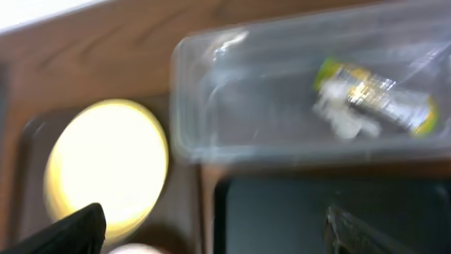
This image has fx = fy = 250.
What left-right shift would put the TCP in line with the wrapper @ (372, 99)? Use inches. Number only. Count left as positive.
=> -7.1
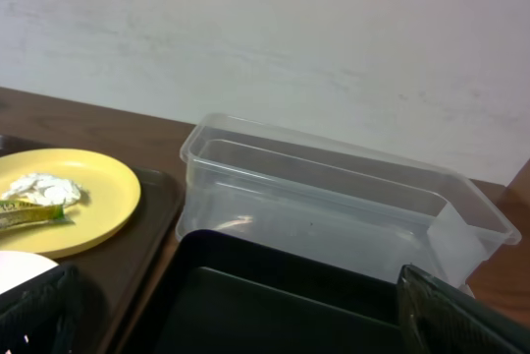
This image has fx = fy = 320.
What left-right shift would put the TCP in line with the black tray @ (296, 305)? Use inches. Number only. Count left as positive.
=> -2.3
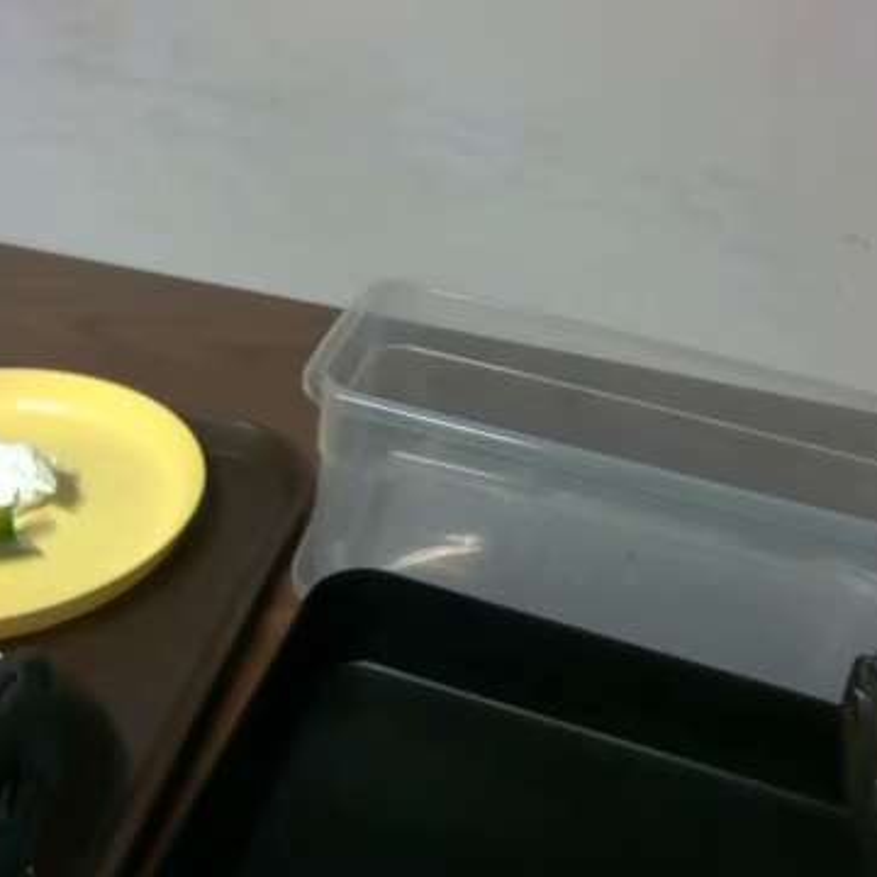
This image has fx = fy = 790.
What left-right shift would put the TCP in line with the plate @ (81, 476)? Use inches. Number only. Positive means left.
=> +6.8
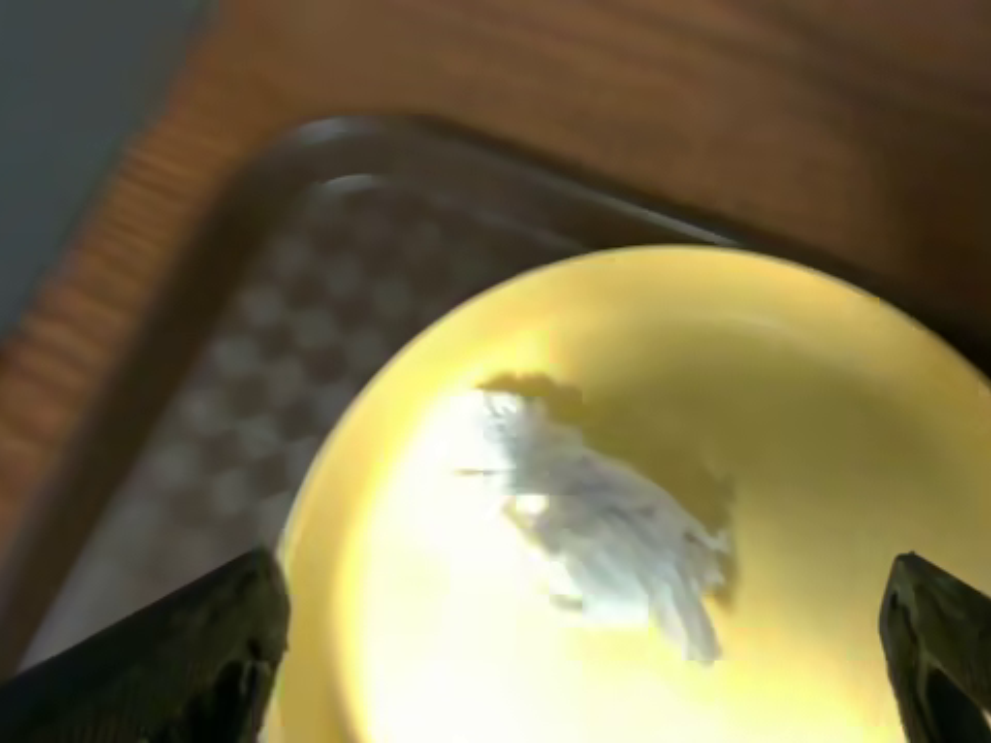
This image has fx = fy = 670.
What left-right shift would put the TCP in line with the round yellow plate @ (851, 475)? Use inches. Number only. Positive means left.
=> -2.6
